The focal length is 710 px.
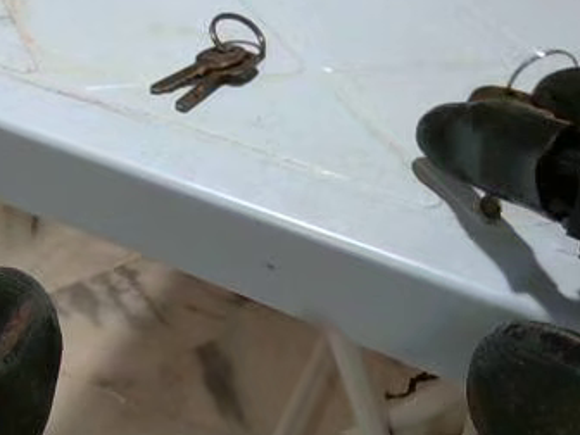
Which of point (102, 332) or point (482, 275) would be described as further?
point (102, 332)

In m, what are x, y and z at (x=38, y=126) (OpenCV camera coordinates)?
(-0.094, -0.034, 0.258)

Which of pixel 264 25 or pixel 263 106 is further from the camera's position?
pixel 264 25

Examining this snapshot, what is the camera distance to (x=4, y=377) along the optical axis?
0.074m

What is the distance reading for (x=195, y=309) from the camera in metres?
1.113

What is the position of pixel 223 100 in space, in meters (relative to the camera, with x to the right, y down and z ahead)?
(-0.027, -0.047, 0.285)

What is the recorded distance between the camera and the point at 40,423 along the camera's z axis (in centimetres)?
8.8

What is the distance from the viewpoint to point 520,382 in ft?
0.300

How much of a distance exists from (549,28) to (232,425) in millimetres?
731

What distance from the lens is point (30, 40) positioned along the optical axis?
0.306m

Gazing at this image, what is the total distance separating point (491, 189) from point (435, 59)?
11.8cm

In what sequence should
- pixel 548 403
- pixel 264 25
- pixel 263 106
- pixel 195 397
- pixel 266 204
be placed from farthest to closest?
pixel 195 397 > pixel 264 25 > pixel 263 106 > pixel 266 204 > pixel 548 403

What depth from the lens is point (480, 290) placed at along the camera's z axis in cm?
21.9

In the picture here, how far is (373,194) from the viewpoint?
25.1 centimetres

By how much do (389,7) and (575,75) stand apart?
0.146 metres

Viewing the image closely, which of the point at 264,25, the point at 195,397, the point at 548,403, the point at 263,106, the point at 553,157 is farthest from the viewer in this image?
the point at 195,397

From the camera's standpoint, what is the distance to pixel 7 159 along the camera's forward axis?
26.7 centimetres

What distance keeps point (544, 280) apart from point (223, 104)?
0.138m

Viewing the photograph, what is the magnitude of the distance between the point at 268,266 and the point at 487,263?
7.2 centimetres

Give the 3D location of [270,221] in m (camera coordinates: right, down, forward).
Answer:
(-0.007, 0.001, 0.237)

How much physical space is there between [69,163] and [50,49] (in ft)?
0.237

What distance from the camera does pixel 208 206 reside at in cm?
24.2

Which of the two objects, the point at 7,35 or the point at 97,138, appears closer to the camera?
the point at 97,138
